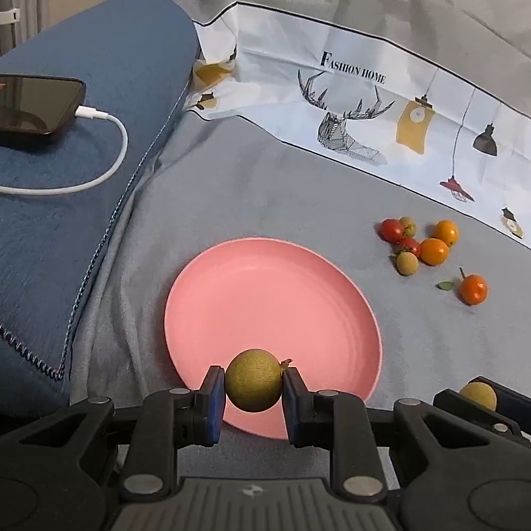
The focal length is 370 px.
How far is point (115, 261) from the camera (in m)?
0.311
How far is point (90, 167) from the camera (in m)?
0.241
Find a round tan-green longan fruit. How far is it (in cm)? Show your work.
Location: (254, 381)
Edges: (248, 412), (259, 349)
Apparent span = sqrt((259 - 248)^2 + (412 - 349)^2) = 64 px
Actual span: about 2.5 cm
Distance = focal length * actual span / apparent span = 370 * 2.5 / 64 = 14.5 cm
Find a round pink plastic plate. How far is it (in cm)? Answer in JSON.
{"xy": [265, 296], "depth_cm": 35.7}
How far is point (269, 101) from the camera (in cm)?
58.7
